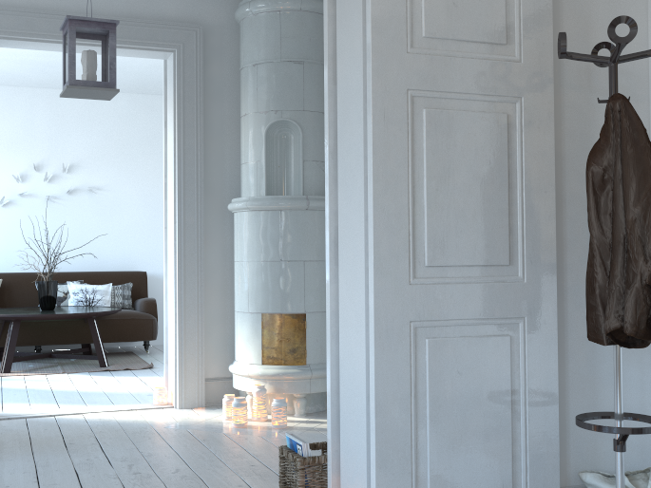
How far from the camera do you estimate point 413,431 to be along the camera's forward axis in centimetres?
260

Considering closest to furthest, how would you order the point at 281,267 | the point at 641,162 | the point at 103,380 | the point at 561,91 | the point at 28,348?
the point at 641,162, the point at 561,91, the point at 281,267, the point at 103,380, the point at 28,348

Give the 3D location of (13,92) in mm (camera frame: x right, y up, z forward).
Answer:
(-3306, 1607, 8853)

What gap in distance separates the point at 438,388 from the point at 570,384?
1.86 feet

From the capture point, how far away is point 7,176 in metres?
8.82

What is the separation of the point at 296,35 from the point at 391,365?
3.12 m

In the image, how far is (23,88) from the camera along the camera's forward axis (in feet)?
29.2

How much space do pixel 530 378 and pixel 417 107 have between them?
95 centimetres

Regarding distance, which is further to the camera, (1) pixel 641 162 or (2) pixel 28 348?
(2) pixel 28 348

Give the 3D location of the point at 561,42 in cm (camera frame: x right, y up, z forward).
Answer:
(72, 62, 258)

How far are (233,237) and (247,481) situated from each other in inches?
88.8

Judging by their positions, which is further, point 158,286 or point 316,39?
point 158,286

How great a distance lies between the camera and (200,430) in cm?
473

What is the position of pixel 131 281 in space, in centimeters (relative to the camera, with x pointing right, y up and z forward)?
(-208, -40, 902)

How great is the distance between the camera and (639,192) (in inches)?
96.3

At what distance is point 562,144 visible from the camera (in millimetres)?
2920

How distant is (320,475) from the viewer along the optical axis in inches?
118

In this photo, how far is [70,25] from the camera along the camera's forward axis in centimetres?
362

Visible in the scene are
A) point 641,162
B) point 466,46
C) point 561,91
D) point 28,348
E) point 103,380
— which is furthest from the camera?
point 28,348

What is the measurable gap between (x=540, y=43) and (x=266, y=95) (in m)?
2.65

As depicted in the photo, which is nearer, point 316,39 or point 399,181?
point 399,181

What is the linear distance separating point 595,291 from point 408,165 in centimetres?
67

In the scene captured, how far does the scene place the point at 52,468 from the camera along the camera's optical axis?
3.88 meters
